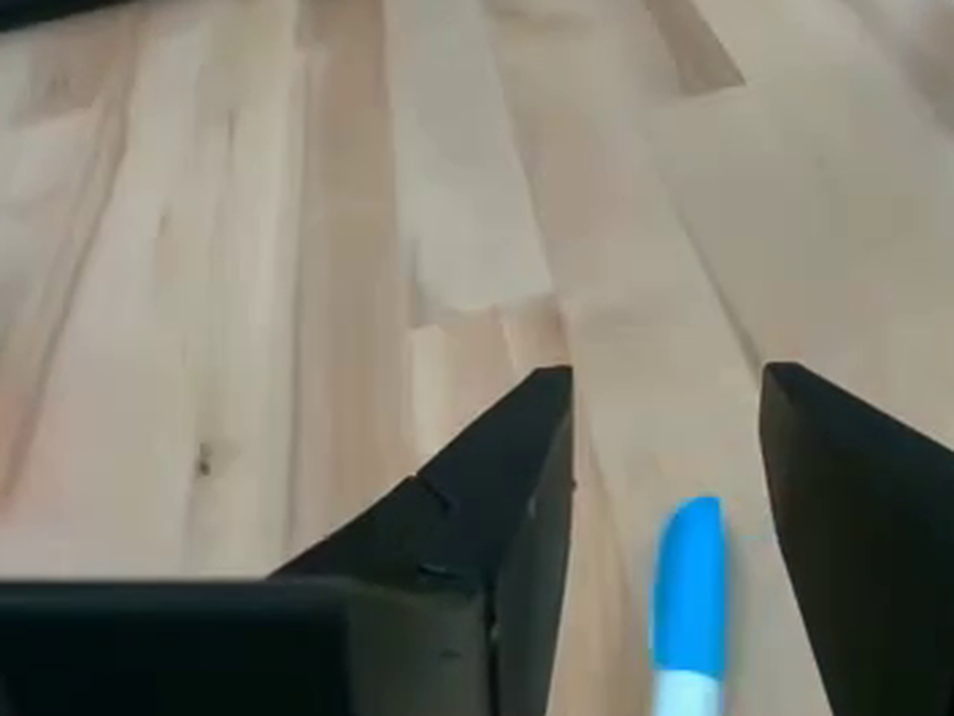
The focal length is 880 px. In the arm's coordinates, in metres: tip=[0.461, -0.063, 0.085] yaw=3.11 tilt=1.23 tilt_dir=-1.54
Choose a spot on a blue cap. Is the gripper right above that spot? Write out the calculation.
Blue cap: pixel (690, 584)
Where the gripper would land: (737, 698)
Offset right in the image: about -0.007 m
Offset up in the image: about 0.021 m
Image right, in the arm's axes = (cos(yaw), sin(yaw)) = (cos(3.11), sin(3.11)) = (-1.000, 0.032)
Image up, in the arm's axes = (-sin(yaw), cos(yaw)) = (-0.032, -1.000)
Move = offset right * image right + offset up * image up = -0.007 * (-1.000, 0.032) + 0.021 * (-0.032, -1.000) = (0.006, -0.021) m
New position = tip + move = (0.461, -0.063) + (0.006, -0.021) = (0.467, -0.084) m
Distance to move = sqrt(0.006^2 + (-0.021)^2) = 0.022 m
Lined up (within 0.02 m)? 0.022 >= 0.02, so no
